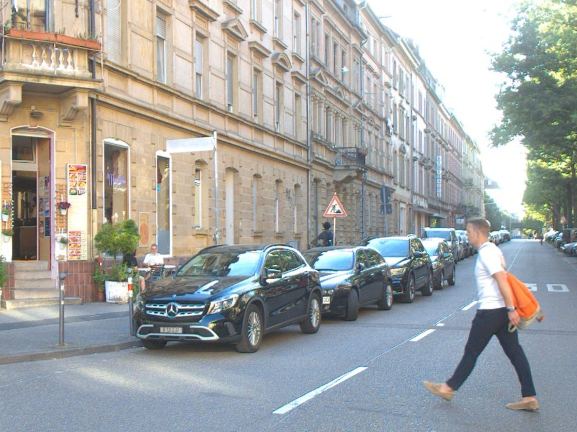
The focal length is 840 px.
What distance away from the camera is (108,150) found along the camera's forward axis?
79.1 feet

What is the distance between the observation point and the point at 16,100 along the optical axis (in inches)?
672

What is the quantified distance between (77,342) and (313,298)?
13.7 feet

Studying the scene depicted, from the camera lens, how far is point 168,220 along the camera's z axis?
23.9 metres

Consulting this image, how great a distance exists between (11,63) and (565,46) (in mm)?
13041

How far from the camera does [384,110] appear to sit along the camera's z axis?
59088 mm

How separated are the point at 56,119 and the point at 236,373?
10.6 metres

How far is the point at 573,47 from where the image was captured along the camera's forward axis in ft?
66.2

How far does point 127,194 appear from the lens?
21.4 m

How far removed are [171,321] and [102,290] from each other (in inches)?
318

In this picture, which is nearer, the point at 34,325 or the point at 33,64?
the point at 34,325

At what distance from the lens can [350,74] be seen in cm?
4795

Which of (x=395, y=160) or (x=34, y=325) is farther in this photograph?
(x=395, y=160)

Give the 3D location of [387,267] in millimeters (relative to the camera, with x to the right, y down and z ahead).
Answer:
(2254, 1144, 19452)

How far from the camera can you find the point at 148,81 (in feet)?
72.8

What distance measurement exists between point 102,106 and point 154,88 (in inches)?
120

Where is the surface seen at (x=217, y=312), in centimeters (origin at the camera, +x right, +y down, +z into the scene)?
(-100, 130, 1164)

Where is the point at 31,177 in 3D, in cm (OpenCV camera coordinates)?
(-732, -106, 2332)

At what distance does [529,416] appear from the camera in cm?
758

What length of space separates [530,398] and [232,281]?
5.17m

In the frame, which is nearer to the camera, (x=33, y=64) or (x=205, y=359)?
(x=205, y=359)

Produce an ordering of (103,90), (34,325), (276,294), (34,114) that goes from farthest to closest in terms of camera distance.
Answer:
(103,90), (34,114), (34,325), (276,294)

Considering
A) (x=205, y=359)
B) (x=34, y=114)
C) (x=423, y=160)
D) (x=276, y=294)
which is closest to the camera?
(x=205, y=359)
